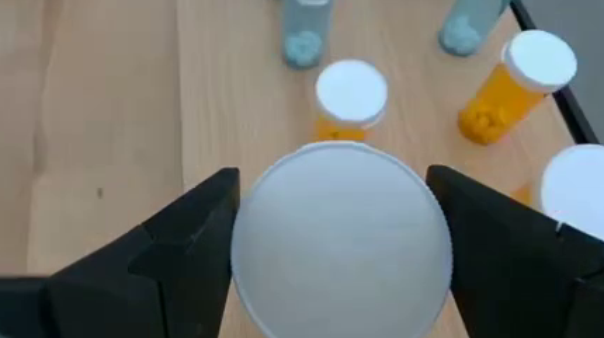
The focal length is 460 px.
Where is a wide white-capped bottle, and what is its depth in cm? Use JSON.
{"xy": [343, 230], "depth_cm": 9.0}
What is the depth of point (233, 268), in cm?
9.0
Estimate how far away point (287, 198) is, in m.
0.093
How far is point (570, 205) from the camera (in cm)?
14.5
